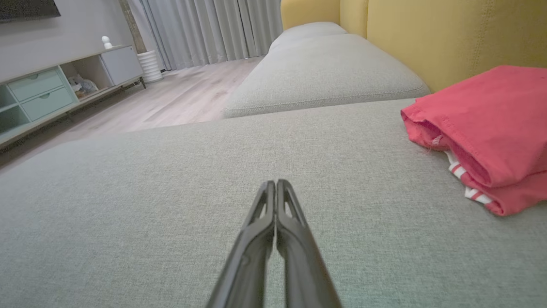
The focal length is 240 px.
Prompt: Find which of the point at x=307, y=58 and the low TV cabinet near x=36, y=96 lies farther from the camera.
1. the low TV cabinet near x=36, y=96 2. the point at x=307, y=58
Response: 1

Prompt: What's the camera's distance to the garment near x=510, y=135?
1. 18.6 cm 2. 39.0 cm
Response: 1

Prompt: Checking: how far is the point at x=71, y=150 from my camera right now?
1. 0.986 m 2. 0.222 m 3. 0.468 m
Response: 3

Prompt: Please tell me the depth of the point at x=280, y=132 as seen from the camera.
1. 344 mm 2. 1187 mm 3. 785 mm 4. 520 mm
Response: 1

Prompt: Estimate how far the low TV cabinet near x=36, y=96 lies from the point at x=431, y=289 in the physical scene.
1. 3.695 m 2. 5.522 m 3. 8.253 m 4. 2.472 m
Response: 4

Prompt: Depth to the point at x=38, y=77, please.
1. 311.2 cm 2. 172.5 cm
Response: 2

